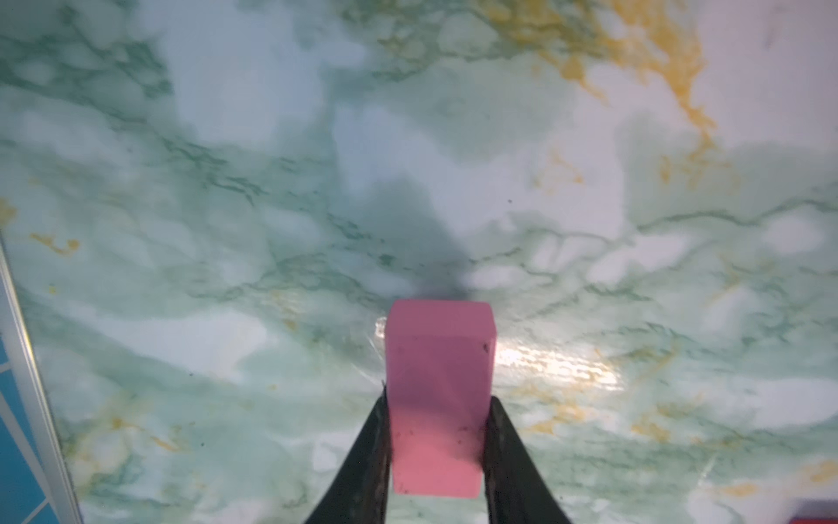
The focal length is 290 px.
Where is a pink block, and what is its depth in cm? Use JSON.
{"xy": [440, 335], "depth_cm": 7.2}
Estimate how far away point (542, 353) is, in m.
0.100
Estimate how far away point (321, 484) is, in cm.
12.2
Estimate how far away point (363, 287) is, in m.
0.092
